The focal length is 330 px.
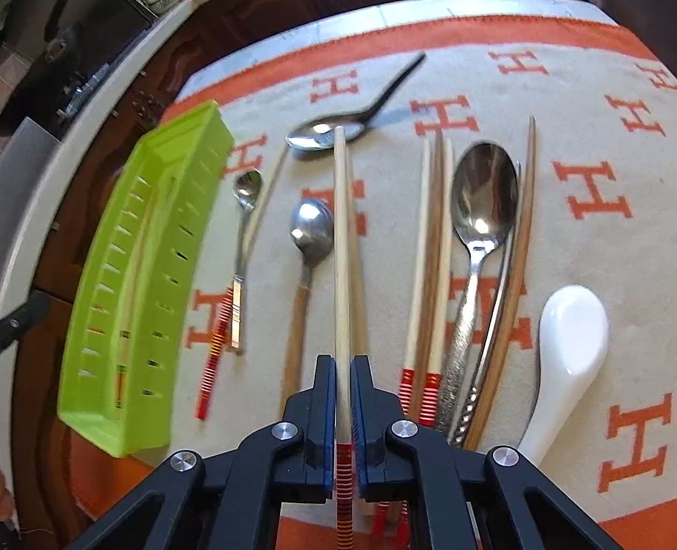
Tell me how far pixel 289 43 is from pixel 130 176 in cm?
28.0

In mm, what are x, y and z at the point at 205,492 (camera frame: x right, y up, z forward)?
(-32, -52, 60)

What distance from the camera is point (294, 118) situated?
27.3 centimetres

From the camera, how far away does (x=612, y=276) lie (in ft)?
0.439

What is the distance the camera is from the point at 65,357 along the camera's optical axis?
0.668 feet

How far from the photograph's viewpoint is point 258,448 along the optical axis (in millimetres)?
71

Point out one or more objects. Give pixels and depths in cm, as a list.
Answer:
- white ceramic spoon (571, 342): 11.9 cm

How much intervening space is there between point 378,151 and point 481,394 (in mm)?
172

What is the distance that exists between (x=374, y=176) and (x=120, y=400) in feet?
0.885

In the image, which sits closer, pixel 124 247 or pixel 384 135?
pixel 384 135

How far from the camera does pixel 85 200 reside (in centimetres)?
39.6

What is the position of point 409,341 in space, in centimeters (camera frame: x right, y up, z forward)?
(3.6, -3.3, 16.0)

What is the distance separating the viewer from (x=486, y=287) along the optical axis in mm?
159

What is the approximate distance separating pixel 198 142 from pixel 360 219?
0.155 meters

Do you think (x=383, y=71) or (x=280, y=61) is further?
(x=280, y=61)

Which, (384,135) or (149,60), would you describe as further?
(149,60)

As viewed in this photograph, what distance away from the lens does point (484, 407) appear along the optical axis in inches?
5.24

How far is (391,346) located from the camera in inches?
6.56
